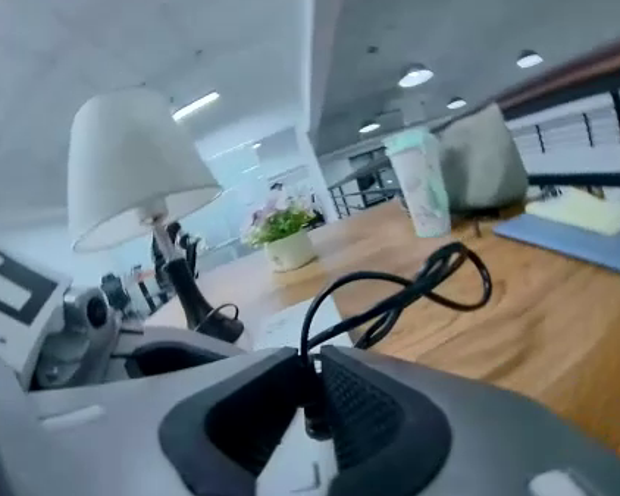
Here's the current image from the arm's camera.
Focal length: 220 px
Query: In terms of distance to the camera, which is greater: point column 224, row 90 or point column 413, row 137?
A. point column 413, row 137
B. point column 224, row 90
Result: B
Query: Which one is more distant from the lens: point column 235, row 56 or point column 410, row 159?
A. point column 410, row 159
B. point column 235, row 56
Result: B
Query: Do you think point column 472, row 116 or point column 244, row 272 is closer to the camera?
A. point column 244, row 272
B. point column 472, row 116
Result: B
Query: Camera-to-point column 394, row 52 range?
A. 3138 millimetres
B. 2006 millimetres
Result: A
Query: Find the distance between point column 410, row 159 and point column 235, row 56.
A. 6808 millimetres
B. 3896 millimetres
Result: B
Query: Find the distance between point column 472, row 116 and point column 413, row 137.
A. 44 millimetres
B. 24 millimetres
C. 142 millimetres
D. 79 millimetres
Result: C
